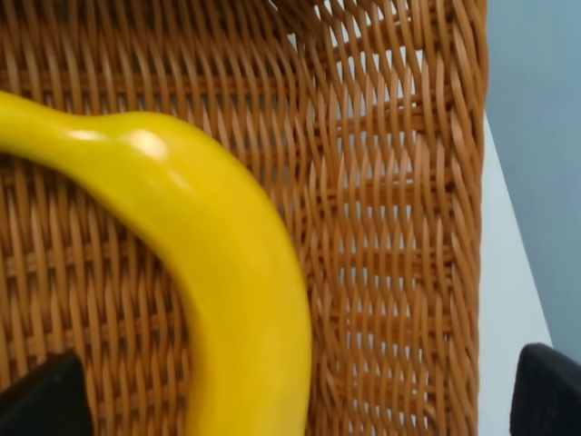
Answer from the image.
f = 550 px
How far into the scene is the banana at 227,273, counting from the camera (centimeters)? 14.6
What's the range from the camera to the surface at 54,292 (centimeters)? 15.7
Give the 3D distance separating the banana at 227,273 and the surface at 254,416. Use centimeters. 4.3
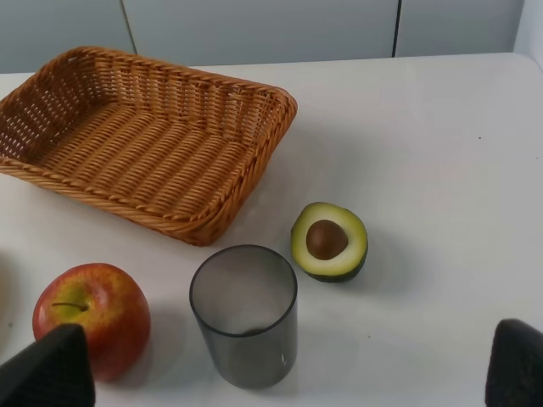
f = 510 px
How far into the scene is the red apple at 91,315, counting from the camera (centimeters)? 35.6
What's the range from the camera to the halved avocado at 330,241 (centimeters)? 41.5
Give the 3D distance separating the translucent grey cup at 245,311 and the surface at 314,18. Use centimeters. 55.6
